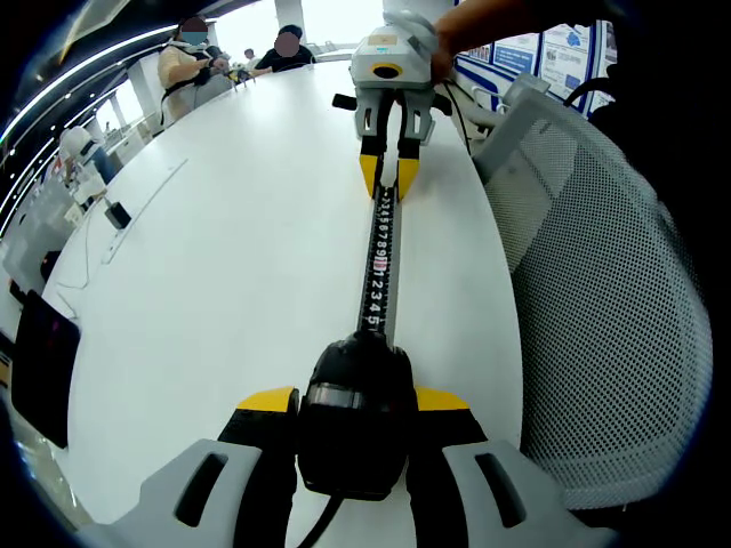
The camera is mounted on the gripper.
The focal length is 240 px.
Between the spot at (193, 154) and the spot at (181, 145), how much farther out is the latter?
76 mm
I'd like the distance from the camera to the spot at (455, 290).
201 mm
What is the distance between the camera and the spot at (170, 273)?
229 mm
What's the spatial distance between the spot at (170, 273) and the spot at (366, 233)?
241 mm
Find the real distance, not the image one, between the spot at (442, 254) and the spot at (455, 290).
41 mm
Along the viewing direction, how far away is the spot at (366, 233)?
241 mm
